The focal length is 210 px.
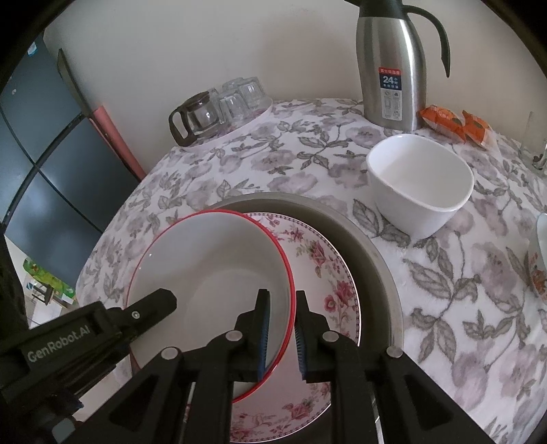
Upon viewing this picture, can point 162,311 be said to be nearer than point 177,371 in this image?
No

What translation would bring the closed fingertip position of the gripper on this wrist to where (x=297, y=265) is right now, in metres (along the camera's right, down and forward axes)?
(0.015, -0.017, 0.034)

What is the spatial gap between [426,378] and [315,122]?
42.8 cm

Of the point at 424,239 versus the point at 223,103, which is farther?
the point at 223,103

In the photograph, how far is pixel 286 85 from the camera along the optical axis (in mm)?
465

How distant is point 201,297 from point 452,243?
0.826 ft

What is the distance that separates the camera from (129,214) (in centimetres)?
39.4

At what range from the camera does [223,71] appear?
47.6 centimetres

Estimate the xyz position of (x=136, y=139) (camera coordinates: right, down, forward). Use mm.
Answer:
(-868, -620, 965)

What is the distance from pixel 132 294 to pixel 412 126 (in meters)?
0.448

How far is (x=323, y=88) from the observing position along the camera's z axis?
0.432 metres

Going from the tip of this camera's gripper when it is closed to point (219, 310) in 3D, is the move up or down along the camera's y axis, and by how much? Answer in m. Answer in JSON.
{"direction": "down", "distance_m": 0.019}

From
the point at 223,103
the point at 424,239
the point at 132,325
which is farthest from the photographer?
the point at 223,103

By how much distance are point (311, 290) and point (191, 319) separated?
100 millimetres

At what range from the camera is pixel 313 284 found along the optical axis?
0.152 metres

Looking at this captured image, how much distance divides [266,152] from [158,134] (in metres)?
0.872

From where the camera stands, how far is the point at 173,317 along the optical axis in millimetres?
143

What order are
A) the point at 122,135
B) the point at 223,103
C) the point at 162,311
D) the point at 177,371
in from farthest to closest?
the point at 122,135 > the point at 223,103 > the point at 162,311 > the point at 177,371

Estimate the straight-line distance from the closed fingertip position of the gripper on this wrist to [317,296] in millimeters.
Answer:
33

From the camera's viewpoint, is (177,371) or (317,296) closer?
(177,371)

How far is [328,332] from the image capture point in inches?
3.11

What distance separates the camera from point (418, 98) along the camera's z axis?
23.2 centimetres

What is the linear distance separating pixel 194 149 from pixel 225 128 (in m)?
0.091

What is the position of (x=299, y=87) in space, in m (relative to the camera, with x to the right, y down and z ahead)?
(0.059, -0.415, 0.458)

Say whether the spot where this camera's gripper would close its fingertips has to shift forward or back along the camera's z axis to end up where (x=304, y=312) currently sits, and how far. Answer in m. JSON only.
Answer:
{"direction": "back", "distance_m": 0.035}

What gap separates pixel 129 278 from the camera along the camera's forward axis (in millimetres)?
276

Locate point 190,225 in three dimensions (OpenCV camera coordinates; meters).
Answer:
(-0.059, -0.011, 0.135)
